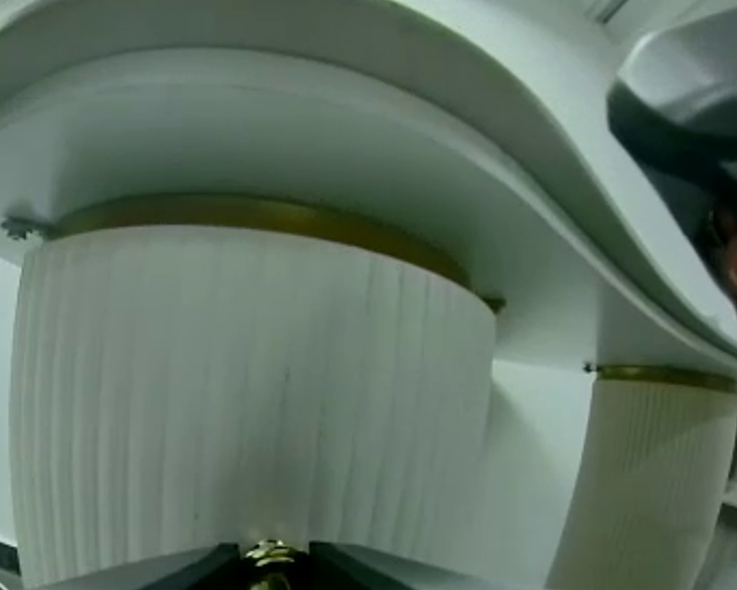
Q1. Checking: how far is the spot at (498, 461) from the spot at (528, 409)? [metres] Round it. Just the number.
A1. 0.15

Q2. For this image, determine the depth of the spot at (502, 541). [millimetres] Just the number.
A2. 669

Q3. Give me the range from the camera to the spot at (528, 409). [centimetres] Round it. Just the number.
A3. 78

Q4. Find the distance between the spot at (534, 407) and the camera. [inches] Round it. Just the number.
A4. 31

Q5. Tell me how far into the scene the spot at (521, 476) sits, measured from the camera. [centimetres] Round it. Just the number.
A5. 73

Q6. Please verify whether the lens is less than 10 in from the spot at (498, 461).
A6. no

